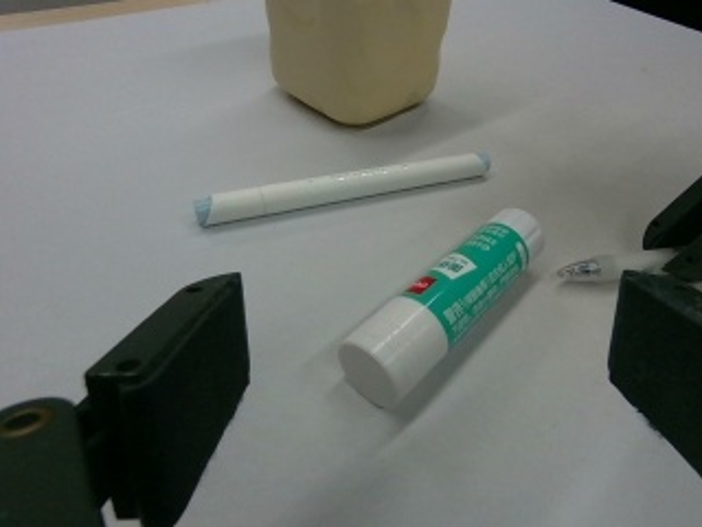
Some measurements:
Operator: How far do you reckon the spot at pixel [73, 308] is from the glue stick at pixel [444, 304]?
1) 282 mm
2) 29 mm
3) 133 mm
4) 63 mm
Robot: 3
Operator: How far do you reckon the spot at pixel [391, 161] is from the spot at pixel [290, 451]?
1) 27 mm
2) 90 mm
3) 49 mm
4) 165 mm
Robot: 4
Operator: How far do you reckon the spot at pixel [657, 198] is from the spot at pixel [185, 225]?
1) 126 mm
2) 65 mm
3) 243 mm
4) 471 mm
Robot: 3
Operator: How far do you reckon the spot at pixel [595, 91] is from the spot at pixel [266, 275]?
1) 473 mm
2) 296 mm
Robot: 2
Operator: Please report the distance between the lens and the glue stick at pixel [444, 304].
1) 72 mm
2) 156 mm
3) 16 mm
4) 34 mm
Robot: 2
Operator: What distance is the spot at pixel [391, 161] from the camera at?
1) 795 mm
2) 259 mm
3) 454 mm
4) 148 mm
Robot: 2
